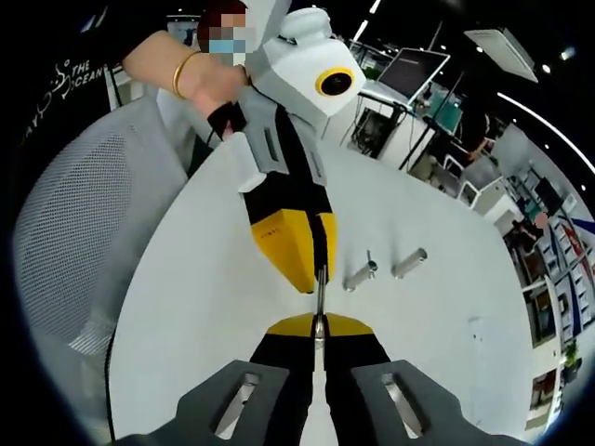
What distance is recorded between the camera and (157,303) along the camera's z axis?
0.529 ft

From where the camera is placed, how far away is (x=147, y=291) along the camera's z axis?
0.163 meters

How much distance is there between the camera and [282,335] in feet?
0.261

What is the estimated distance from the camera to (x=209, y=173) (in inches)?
11.95

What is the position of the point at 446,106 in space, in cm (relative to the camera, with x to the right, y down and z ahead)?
(114.8, -101.1, 111.8)

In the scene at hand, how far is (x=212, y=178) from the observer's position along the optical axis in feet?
0.977

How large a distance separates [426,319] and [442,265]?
14.3cm

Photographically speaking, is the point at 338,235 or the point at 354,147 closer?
the point at 338,235

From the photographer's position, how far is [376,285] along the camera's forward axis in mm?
266

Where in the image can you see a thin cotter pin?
(320, 297)

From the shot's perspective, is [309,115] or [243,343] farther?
[243,343]

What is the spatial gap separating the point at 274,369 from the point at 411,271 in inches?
12.36

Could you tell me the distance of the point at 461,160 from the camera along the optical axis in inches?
69.24

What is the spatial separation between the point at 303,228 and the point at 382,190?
374mm

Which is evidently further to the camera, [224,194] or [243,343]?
[224,194]

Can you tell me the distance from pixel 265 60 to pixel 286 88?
0.025 m

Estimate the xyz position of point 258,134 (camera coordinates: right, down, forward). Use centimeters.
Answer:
(-2.8, -5.2, 10.0)

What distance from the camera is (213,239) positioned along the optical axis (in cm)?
23.6
